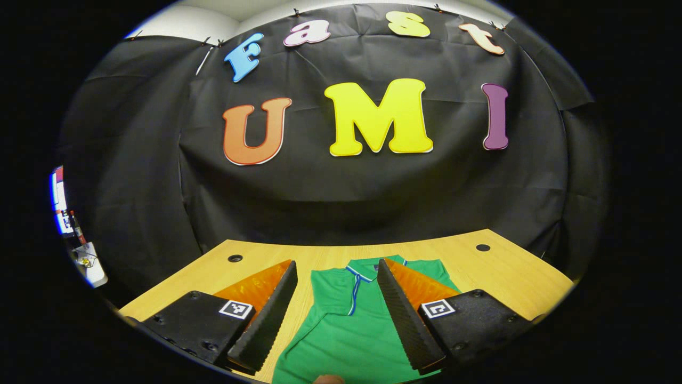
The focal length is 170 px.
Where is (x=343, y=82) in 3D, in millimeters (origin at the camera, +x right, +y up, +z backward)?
(13, 409, -435)

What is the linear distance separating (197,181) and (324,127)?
0.621 meters

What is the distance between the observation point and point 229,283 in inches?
13.25

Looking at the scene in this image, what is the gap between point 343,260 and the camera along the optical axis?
487mm

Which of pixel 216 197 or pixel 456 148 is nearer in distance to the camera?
pixel 456 148

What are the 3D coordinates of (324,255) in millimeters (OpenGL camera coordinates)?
(-51, -219, -519)

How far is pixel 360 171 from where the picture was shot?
0.512 metres

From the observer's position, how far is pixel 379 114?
0.447 m

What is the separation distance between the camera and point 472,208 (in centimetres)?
48.5

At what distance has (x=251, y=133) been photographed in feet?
1.720

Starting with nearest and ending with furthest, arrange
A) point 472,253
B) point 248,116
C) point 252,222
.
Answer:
1. point 472,253
2. point 248,116
3. point 252,222

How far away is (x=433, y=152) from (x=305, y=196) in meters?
0.438

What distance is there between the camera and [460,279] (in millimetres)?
298

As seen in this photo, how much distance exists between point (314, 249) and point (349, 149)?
15.54 inches

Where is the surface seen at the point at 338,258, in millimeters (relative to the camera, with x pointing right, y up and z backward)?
(-4, -222, -498)

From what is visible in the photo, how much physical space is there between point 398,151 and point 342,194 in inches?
9.04

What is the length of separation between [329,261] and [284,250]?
178mm

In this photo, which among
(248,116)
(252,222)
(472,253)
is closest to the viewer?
(472,253)

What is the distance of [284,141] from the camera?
52.5 cm

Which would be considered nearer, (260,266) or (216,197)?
(260,266)

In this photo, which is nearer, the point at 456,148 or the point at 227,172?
the point at 456,148

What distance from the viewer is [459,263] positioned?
366mm

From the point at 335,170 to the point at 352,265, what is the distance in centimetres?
32.4
